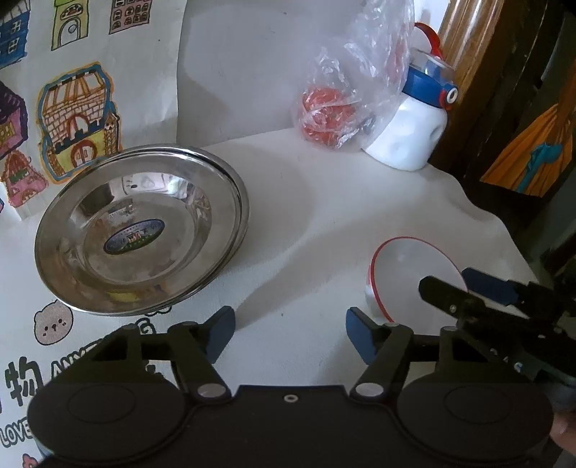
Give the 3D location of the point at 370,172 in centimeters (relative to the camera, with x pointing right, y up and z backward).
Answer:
(9.6, 9.0, -30.1)

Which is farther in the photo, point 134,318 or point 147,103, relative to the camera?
point 147,103

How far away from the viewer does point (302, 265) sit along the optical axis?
0.20 m

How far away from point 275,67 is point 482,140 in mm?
504

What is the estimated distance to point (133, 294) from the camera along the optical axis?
0.14 metres

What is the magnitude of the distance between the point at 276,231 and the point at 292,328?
0.08m

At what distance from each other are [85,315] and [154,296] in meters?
0.07

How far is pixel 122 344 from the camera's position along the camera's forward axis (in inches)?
3.07

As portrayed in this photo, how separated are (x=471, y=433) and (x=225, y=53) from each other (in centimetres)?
30.5

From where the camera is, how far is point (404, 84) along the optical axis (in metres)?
0.23

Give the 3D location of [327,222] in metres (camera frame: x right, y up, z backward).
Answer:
(0.032, 0.022, -0.235)

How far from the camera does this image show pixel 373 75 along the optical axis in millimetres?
220

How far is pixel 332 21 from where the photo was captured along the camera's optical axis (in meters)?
0.24

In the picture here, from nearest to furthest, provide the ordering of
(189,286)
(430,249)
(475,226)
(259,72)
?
(189,286) → (430,249) → (259,72) → (475,226)

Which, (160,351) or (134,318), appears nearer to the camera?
(160,351)

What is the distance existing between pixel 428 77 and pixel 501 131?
1.355 feet

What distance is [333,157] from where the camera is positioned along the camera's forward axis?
30.5 cm

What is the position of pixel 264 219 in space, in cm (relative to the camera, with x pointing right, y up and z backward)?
(-2.2, 2.3, -22.2)

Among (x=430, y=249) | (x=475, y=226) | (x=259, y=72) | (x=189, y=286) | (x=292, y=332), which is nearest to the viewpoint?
(x=189, y=286)

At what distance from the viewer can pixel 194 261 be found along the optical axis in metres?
0.16

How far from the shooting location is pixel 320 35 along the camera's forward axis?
0.25 m

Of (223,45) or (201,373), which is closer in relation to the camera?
(201,373)

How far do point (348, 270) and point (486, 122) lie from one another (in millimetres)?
521
